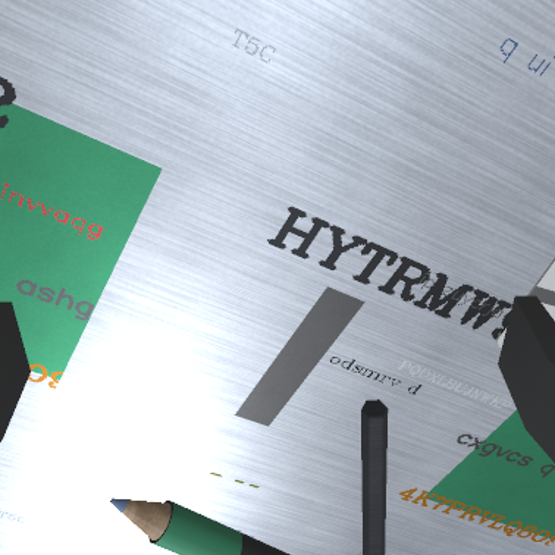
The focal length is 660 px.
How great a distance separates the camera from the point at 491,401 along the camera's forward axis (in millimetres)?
191

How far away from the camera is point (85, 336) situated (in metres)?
0.174

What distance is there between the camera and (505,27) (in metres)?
0.124

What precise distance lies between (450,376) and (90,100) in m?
0.119

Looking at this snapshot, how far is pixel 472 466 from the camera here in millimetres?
210

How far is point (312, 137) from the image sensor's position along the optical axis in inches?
5.47

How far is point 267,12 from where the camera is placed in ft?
0.402

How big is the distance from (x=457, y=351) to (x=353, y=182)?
0.062 m

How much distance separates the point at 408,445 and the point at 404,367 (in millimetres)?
34

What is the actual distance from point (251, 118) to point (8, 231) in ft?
0.210

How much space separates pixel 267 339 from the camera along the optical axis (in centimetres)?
17.6

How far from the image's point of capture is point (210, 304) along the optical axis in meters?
0.168

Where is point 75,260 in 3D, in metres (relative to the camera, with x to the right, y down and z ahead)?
(-0.049, -0.004, 0.159)

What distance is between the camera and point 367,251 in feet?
0.518

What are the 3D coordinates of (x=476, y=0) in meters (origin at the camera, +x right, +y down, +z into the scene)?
(0.038, -0.053, 0.121)

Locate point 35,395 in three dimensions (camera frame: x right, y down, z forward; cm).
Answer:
(-6.8, 3.3, 18.8)
